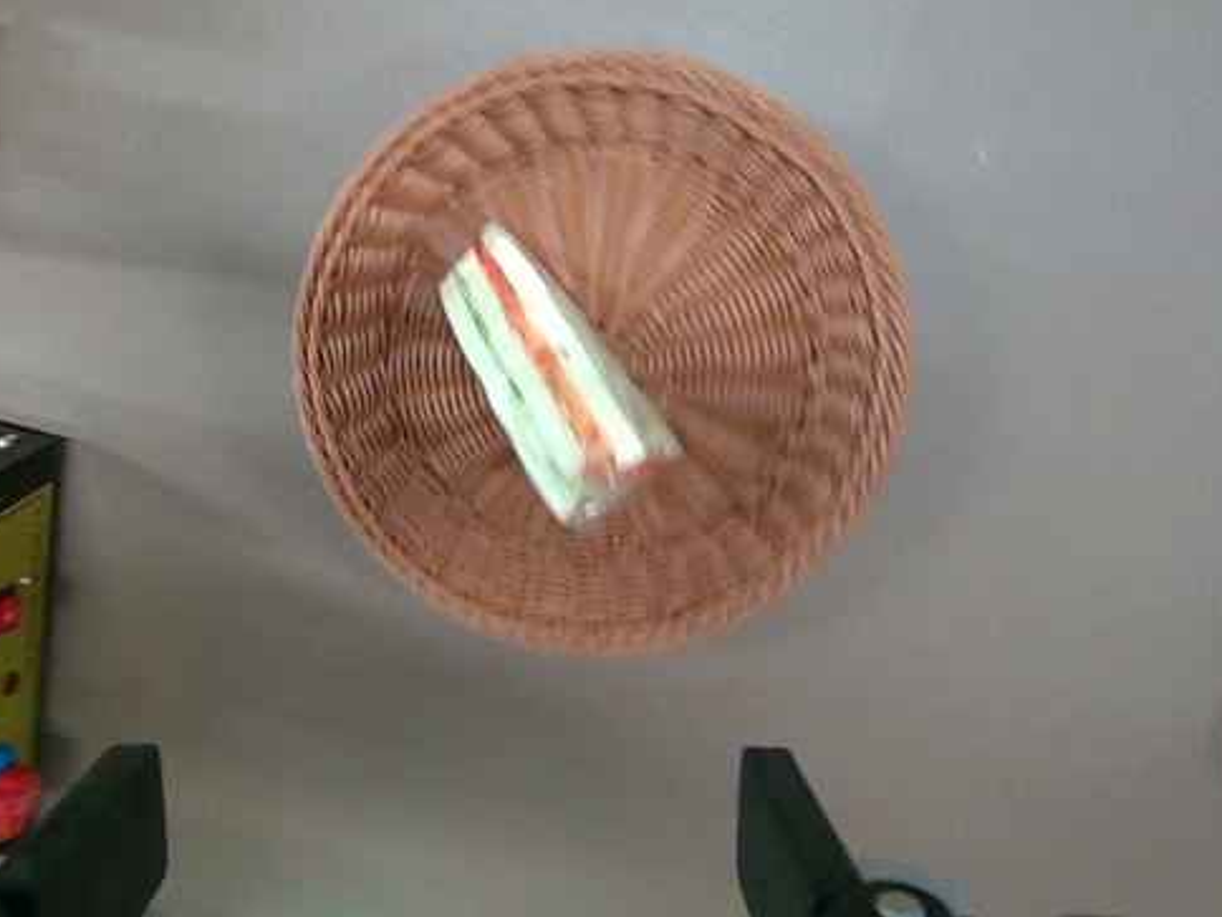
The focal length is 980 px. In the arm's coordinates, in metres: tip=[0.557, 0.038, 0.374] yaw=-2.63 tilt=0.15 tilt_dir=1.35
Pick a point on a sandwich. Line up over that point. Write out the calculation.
Sandwich: pixel (556, 375)
Going straight down, the gripper lands at: (561, 400)
Gap right in the image ≈ -0.003 m
Gap up in the image ≈ 0.009 m
Image right, in the arm's axes = (cos(yaw), sin(yaw)) = (cos(-2.63), sin(-2.63)) = (-0.872, -0.490)
Image up, in the arm's axes = (-sin(yaw), cos(yaw)) = (0.490, -0.872)
Move = gap right * image right + gap up * image up = -0.003 * (-0.872, -0.490) + 0.009 * (0.490, -0.872) = (0.007, -0.006) m
Goal = tip + move = (0.557, 0.038) + (0.007, -0.006) = (0.564, 0.032) m
Length of the move = sqrt(0.007^2 + (-0.006)^2) = 0.009 m
Already lined up (within 0.02 m)? 0.009 < 0.02, so yes
